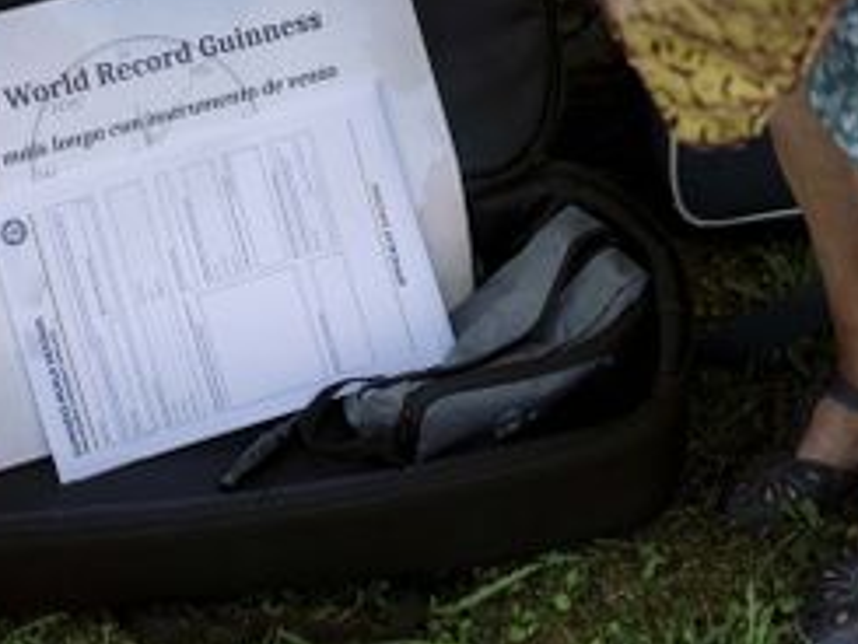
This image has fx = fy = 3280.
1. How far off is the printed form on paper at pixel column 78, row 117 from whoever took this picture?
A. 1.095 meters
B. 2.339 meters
B. 2.339 meters
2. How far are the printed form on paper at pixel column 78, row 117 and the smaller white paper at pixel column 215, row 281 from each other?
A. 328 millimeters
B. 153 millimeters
B. 153 millimeters
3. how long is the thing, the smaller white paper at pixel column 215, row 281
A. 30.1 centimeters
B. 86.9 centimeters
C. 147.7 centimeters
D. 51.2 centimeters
A. 30.1 centimeters
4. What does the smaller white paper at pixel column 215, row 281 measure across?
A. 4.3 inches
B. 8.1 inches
B. 8.1 inches
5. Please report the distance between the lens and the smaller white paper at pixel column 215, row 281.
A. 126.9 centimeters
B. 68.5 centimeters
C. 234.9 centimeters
C. 234.9 centimeters
